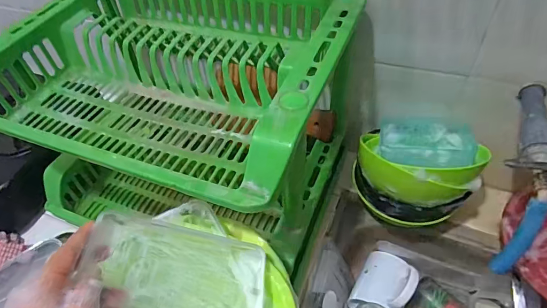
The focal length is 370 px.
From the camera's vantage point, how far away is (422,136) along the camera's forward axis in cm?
63.1

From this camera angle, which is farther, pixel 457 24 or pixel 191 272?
pixel 457 24

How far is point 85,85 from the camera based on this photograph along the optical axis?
1.874 feet

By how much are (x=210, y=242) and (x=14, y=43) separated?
404 millimetres

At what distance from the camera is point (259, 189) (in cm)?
35.4

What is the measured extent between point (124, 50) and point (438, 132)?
523 millimetres

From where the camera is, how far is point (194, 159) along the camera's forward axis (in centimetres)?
45.1

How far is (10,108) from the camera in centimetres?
52.0

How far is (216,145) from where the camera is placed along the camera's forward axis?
0.466 m

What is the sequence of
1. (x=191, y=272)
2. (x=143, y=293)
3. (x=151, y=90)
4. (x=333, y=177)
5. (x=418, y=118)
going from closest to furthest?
(x=143, y=293) → (x=191, y=272) → (x=151, y=90) → (x=418, y=118) → (x=333, y=177)

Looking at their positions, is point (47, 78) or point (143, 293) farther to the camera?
point (47, 78)

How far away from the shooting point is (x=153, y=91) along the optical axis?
0.560m

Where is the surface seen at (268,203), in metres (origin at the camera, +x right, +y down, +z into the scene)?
(-0.006, 0.048, 0.355)

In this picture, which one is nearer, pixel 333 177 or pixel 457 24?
pixel 457 24

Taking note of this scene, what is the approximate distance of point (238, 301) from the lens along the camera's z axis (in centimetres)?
39.1

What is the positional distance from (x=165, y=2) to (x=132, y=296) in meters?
0.519

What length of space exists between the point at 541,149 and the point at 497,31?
171 millimetres

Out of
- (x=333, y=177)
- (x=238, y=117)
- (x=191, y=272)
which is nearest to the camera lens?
(x=191, y=272)

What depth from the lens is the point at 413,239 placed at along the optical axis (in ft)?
2.193

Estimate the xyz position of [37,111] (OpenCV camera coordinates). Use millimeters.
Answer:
(-360, -65, 533)

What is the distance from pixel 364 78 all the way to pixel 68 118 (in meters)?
0.473

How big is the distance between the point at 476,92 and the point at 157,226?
501 mm

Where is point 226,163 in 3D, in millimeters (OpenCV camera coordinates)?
(-58, 12, 441)
